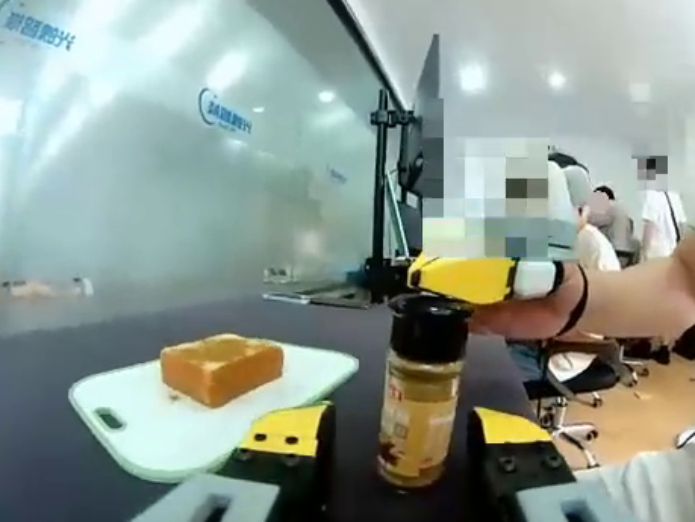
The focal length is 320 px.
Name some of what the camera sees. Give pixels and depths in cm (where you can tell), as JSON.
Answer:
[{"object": "white cutting board", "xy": [149, 430], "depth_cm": 17.2}, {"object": "monitor stand", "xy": [380, 195], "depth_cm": 104.7}, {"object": "glass wall", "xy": [141, 165]}, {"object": "pepper bottle", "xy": [421, 395], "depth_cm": 13.4}]

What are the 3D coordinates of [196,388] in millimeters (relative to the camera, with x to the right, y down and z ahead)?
(-128, 102, 228)

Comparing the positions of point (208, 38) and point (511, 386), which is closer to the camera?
point (511, 386)

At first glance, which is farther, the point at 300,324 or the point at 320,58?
the point at 320,58

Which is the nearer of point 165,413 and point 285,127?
point 165,413

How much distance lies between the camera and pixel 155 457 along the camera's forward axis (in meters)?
0.142

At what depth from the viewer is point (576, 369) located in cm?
85.4

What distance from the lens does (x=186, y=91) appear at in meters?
0.684

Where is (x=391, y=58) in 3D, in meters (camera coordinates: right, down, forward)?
(0.270, -1.498, 2.002)

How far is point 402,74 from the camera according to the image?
7.222 feet

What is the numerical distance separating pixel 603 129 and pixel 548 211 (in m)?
3.189

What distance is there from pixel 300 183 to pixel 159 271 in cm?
74.3

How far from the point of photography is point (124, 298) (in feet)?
1.909

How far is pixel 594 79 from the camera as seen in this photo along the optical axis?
1.582m

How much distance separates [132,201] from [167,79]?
1.040 ft

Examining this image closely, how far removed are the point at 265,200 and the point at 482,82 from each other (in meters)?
2.079

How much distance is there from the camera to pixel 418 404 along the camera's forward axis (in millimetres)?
134

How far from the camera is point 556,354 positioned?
887 mm
